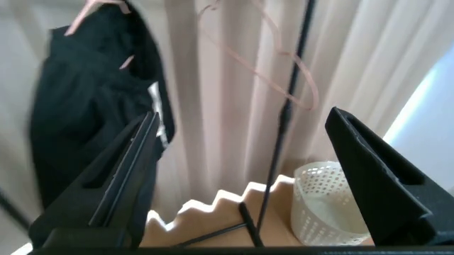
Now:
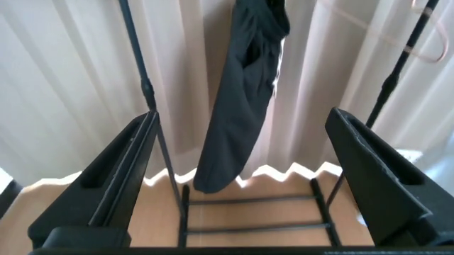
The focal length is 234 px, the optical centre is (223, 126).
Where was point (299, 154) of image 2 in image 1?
[222, 180]
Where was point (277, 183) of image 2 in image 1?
[206, 215]
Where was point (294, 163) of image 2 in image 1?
[219, 190]
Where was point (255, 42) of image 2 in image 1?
[99, 103]
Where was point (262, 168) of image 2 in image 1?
[187, 204]
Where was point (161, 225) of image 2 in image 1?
out of view
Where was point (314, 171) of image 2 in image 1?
[240, 194]
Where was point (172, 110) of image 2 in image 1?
hidden
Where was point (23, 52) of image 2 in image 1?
out of view
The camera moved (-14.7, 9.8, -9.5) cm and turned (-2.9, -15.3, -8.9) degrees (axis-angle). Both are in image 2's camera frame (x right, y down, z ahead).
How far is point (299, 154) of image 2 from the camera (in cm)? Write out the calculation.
Same point in image 1: (222, 180)
Lens distortion: small
Corrected for the turn = (222, 180) rotated by (2.9, 15.3, 8.9) degrees = (278, 173)
Disparity in x = 278 − 299 = -21 px
Pixels from centre = 278 − 223 = 55 px
Depth = (focal length × move right − pixels from centre × move ahead) ÷ disparity = (234 × (-14.7) − 55 × (-9.5)) ÷ (-21) = (-3439.8 − (-522.5)) ÷ (-21) = -2917.3 ÷ (-21) = 138.9 cm
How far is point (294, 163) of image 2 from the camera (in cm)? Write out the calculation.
Same point in image 1: (219, 190)
Lens distortion: small
Corrected for the turn = (219, 190) rotated by (2.9, 15.3, 8.9) degrees = (273, 182)
Disparity in x = 273 − 294 = -21 px
Pixels from centre = 273 − 223 = 50 px
Depth = (focal length × move right − pixels from centre × move ahead) ÷ disparity = (234 × (-14.7) − 50 × (-9.5)) ÷ (-21) = (-3439.8 − (-475)) ÷ (-21) = -2964.8 ÷ (-21) = 141.2 cm
